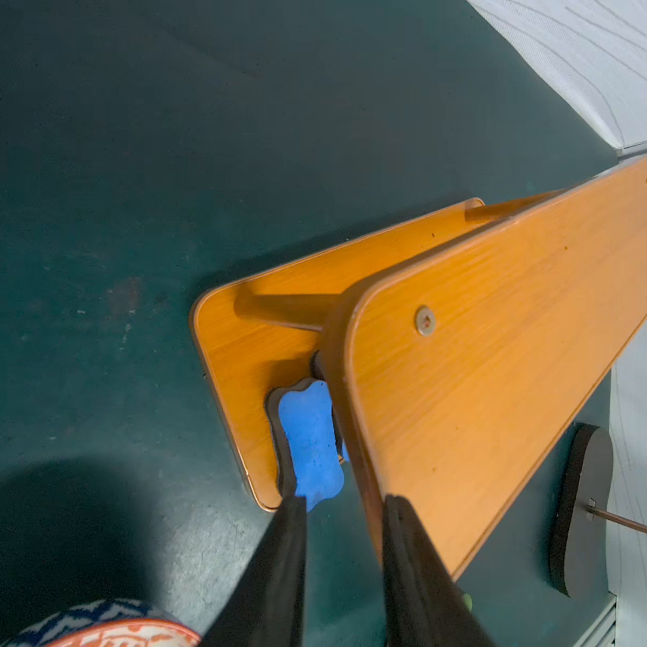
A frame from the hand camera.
the metal screw at 425,319 from gripper fingertips = 54 millimetres
